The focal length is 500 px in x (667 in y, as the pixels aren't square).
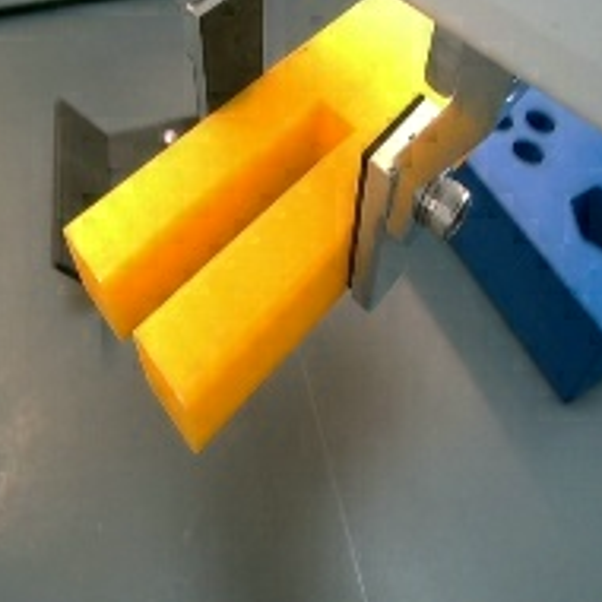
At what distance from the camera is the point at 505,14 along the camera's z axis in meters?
0.07

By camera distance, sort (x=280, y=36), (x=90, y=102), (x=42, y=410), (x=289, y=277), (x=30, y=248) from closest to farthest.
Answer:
1. (x=289, y=277)
2. (x=42, y=410)
3. (x=30, y=248)
4. (x=90, y=102)
5. (x=280, y=36)

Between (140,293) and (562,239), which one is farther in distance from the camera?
(562,239)

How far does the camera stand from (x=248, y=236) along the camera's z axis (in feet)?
0.42

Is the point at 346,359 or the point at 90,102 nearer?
the point at 346,359

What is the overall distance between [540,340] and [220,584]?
7.84 inches

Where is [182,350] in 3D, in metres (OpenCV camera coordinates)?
(-0.027, 0.008, 0.112)

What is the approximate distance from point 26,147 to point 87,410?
0.627 feet

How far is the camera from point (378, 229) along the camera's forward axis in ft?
0.40

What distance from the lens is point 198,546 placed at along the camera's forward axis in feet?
0.78

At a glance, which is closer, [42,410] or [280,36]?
[42,410]

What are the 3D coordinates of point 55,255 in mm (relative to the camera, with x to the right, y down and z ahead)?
(-138, -19, 271)

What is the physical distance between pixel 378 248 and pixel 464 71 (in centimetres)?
3.6

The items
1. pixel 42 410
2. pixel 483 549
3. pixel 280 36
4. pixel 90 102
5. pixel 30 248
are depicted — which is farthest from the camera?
pixel 280 36

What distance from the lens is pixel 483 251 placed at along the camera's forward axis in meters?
0.31

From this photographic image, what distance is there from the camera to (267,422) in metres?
0.27

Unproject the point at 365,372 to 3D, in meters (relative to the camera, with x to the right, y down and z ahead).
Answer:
(0.037, 0.031, 0.286)

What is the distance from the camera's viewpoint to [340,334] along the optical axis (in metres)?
0.30

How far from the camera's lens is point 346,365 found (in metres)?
0.29

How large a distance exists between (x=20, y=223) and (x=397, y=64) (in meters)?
0.28

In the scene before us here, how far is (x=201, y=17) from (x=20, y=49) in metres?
0.38

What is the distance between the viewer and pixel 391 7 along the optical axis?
0.579 ft

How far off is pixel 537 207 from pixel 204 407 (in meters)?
0.23
